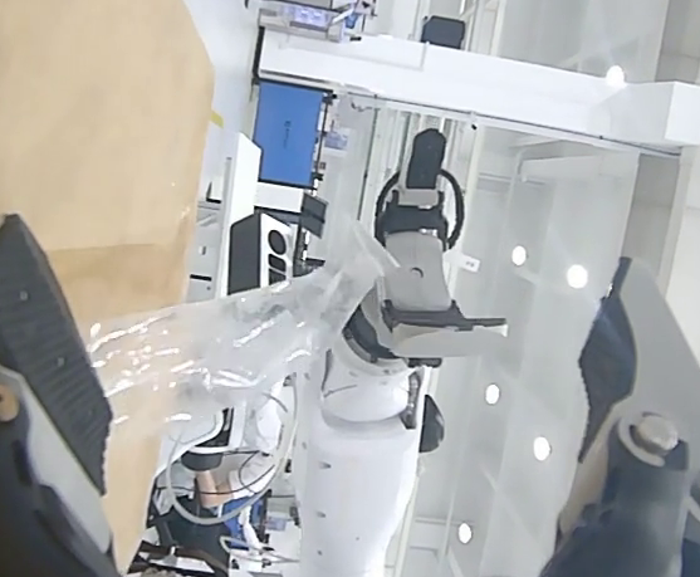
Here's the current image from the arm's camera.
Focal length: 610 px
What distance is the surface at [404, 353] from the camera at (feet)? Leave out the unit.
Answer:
1.2
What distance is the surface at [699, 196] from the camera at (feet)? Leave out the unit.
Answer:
15.7
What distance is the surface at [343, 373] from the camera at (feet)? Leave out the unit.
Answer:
1.5
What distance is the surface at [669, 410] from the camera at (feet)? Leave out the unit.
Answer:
0.3
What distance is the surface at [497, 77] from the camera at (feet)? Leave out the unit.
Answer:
18.0
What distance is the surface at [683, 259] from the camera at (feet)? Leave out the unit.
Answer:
16.1
